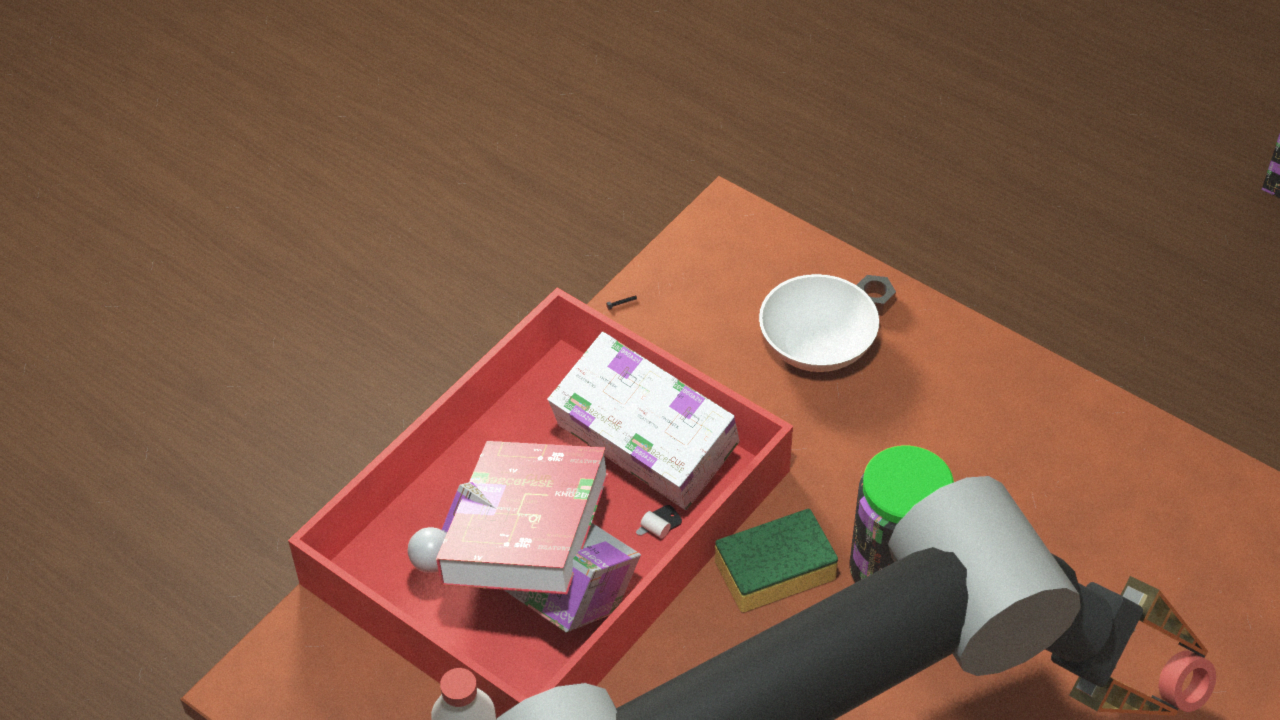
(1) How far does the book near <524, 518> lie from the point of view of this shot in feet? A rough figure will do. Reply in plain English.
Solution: Estimated at 6 feet.
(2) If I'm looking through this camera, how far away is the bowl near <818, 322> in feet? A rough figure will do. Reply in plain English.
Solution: Estimated at 7 feet.
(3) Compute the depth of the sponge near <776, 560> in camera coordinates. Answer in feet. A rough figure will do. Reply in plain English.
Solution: I'd say 6 feet.
